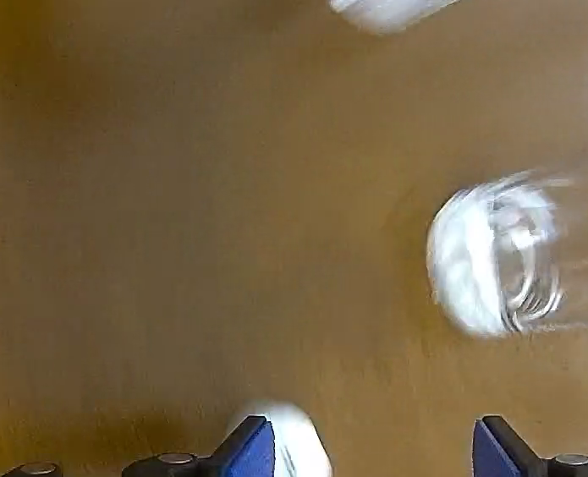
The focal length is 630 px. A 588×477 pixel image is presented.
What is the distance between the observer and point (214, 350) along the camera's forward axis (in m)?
0.209

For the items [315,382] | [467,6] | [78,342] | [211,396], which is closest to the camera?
[78,342]

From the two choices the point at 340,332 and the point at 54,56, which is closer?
the point at 54,56

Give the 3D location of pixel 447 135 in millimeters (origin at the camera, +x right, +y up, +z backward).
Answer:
(79, 54, -320)

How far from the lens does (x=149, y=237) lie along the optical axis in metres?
0.204

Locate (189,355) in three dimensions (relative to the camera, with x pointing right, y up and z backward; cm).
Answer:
(-3.5, -3.8, -20.3)

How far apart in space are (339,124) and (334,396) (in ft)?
0.376

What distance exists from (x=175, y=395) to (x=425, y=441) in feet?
0.403

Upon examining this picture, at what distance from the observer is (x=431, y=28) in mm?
333

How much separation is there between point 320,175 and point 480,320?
0.380 feet

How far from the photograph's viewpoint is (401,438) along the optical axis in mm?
254

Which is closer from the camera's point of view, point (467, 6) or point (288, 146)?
point (288, 146)

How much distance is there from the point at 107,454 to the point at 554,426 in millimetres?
262

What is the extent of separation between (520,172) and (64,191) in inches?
10.67

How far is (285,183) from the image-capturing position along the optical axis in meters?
0.245

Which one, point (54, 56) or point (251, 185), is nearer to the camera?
point (54, 56)

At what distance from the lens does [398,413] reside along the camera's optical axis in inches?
10.09

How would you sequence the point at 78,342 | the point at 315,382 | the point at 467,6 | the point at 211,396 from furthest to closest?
the point at 467,6, the point at 315,382, the point at 211,396, the point at 78,342

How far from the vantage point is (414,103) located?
1.010 ft

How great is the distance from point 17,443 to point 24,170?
0.080m

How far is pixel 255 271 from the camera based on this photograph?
226 millimetres

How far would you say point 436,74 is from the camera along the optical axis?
32.5cm

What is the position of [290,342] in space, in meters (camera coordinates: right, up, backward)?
(-0.002, -0.038, -0.230)
